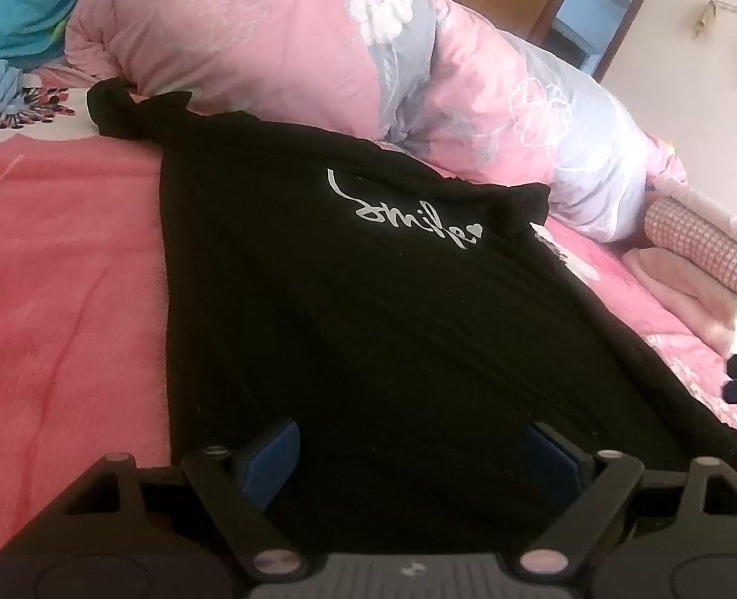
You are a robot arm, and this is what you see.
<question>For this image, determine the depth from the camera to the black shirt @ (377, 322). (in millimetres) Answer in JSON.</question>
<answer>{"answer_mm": 236}</answer>
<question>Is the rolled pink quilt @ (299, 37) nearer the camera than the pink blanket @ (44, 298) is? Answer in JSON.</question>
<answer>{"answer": false}</answer>
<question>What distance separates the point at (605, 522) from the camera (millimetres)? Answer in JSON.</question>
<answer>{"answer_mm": 61}</answer>
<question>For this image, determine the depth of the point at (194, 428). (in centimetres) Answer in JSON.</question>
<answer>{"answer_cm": 13.7}</answer>
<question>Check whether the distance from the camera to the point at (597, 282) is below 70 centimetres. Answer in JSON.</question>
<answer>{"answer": true}</answer>
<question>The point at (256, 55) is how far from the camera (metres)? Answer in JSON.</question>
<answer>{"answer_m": 0.417}</answer>
